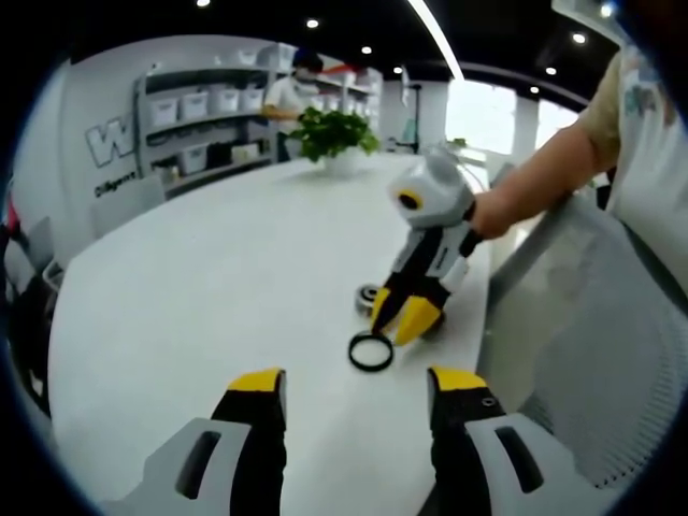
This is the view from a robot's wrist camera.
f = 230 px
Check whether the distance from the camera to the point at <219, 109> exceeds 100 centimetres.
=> Yes
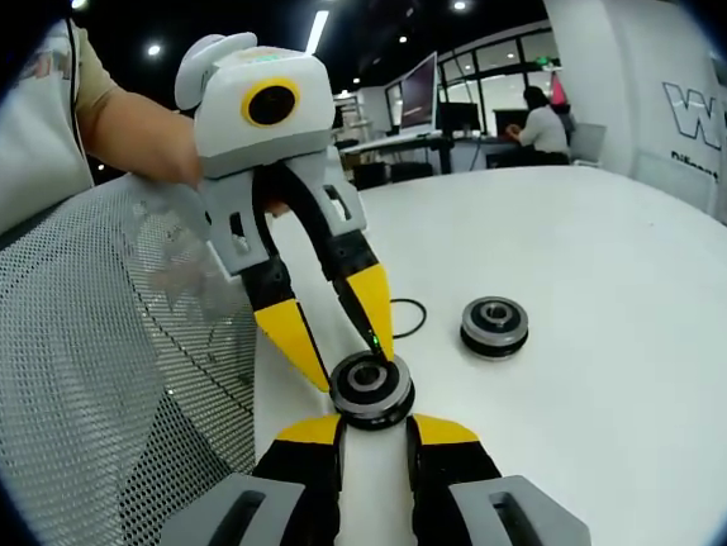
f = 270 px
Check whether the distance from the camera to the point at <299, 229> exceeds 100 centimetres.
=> No
